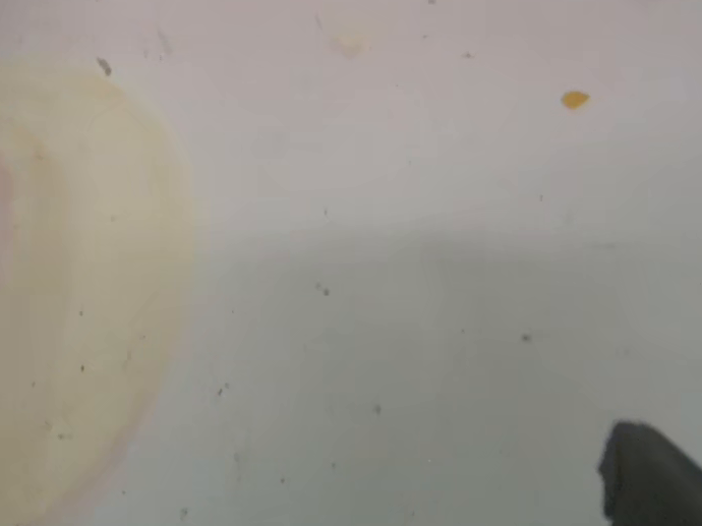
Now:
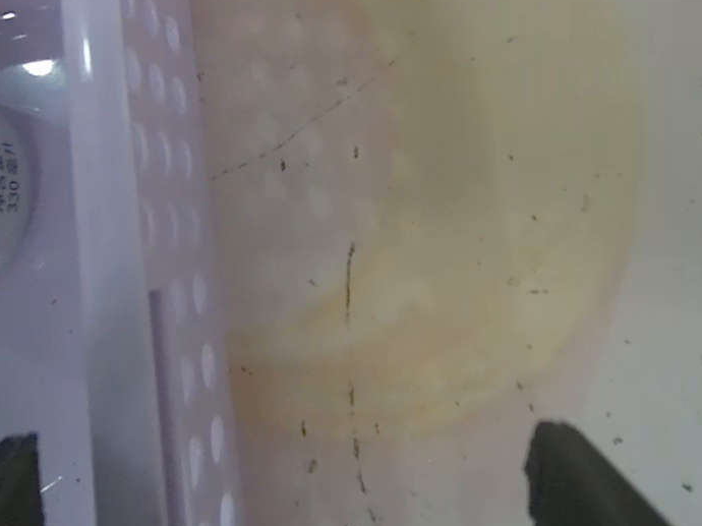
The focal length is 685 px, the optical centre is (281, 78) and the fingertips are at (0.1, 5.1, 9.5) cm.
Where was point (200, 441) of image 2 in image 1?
out of view
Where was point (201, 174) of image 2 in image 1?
out of view
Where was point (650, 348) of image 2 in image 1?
[141, 499]
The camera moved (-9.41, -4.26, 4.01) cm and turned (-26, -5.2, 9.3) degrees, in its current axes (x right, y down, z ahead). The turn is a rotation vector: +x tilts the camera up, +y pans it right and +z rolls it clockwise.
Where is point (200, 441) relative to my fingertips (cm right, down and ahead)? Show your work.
Same point in image 1: out of view, so can't triangulate
Depth by eye ≈ 14.6 cm
Right of the camera ≈ -1.7 cm
Down from the camera ≈ 7.2 cm
From the fingertips = (right, down, depth) - fingertips = (-1.7, 7.2, 14.6) - (0.1, 5.1, 9.5) = (-1.8, 2.1, 5.1) cm
Between the fingers? no
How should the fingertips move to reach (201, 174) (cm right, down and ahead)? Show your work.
Same point in image 1: out of view, so can't triangulate
Depth by eye ≈ 18.0 cm
Right of the camera = (x - centre x) × depth / focal length = (201 - 281) × 18.0 / 685 = -2.1 cm
Down from the camera = (y - centre y) × depth / focal length = (174 - 78) × 18.0 / 685 = 2.5 cm
From the fingertips = (right, down, depth) - fingertips = (-2.1, 2.5, 18.0) - (0.1, 5.1, 9.5) = (-2.2, -2.6, 8.5) cm
Between the fingers? no
